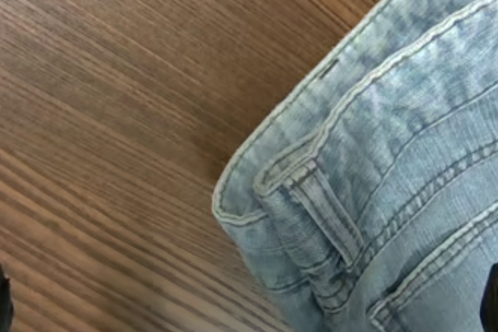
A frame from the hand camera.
Prompt: right of the claw: the clothes near (x=491, y=144)? Reply YES or NO.
Response: YES

Prompt: 10 inches forward along the gripper axis — would that still leave it short of the clothes near (x=491, y=144)? Reply YES or NO.
Response: NO

